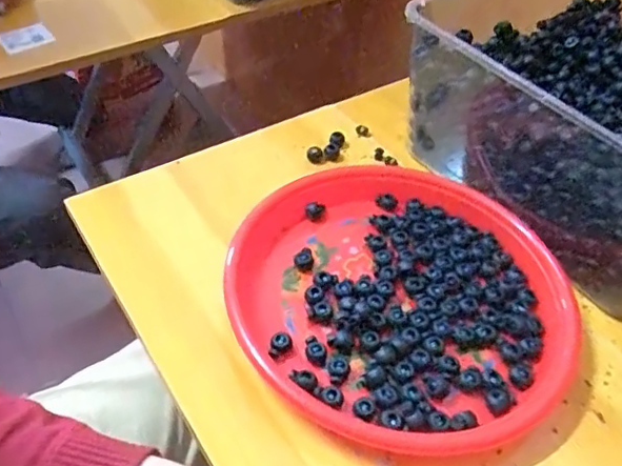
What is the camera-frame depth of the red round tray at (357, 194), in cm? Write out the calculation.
Opposite edges: (225, 306), (578, 306)
Actual size across the line of sight ≈ 27.0 cm
Apparent size = 578 - 225 = 353 px
Focal length ≈ 590 px
Depth = focal length · actual size / apparent size = 590 · 27.0 / 353 = 45.1 cm
